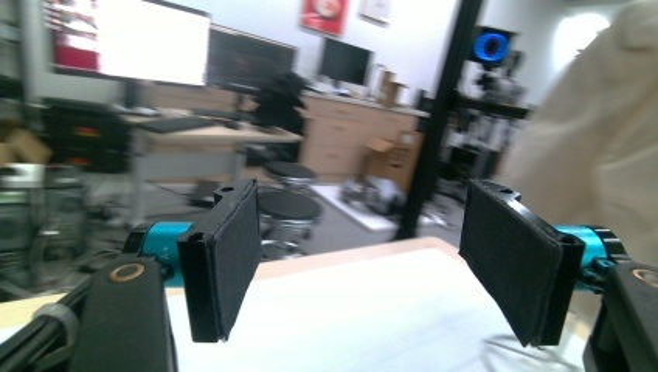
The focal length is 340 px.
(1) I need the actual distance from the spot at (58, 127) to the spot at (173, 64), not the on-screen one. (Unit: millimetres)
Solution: approximately 1318 mm
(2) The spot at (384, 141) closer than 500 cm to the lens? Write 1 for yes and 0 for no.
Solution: 1
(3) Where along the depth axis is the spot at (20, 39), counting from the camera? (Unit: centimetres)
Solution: approximately 231.8 cm
